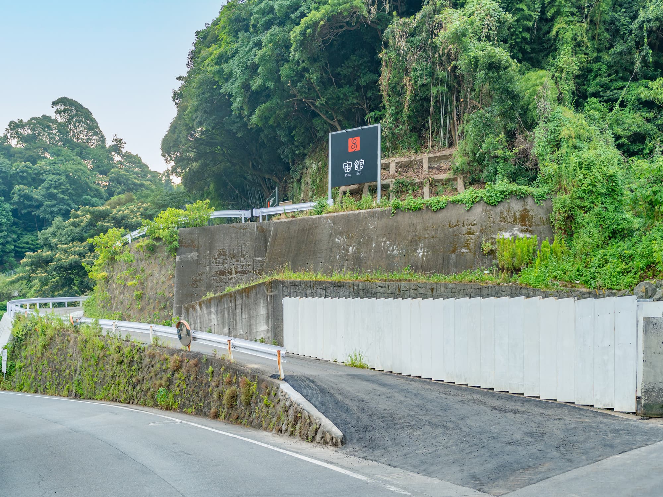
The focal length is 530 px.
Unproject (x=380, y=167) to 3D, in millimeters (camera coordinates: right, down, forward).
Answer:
(1898, -3155, 20688)

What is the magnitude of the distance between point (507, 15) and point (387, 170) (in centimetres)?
773

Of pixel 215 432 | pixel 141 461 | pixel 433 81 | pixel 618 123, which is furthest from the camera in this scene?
pixel 433 81

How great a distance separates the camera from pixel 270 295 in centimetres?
1692

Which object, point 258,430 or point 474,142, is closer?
point 258,430

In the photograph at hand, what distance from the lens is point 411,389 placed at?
34.6 ft

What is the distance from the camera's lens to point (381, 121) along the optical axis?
86.8ft

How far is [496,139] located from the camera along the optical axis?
19.2 metres

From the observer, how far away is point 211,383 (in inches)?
460

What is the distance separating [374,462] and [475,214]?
443 inches

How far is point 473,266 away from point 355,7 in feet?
50.0

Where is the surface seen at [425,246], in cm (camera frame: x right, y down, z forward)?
(306, -6, 1725)

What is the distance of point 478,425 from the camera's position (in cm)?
783

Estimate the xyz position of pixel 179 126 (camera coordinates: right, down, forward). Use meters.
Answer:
(-11.02, -8.83, 38.38)

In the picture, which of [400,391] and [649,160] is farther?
[649,160]

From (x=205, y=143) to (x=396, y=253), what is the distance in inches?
893

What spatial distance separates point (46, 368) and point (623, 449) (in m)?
19.5

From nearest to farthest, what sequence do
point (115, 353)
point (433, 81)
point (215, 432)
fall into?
1. point (215, 432)
2. point (115, 353)
3. point (433, 81)

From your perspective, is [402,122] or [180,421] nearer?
[180,421]

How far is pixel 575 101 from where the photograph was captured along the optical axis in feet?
69.4

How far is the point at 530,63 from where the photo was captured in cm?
2339

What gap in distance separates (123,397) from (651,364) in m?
13.1

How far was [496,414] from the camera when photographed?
8.46 metres
